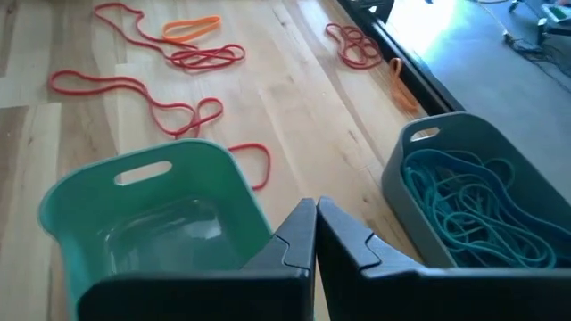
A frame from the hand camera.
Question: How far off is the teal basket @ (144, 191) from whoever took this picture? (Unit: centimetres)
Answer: 19.2 cm

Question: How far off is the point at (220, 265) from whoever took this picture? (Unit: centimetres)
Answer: 19.7 cm

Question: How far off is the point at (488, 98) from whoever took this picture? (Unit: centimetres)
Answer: 190.1 cm

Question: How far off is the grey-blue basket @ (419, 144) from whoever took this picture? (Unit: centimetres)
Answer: 25.2 cm

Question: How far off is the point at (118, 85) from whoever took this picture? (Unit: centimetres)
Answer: 27.5 cm

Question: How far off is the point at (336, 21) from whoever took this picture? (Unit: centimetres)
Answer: 41.4 cm

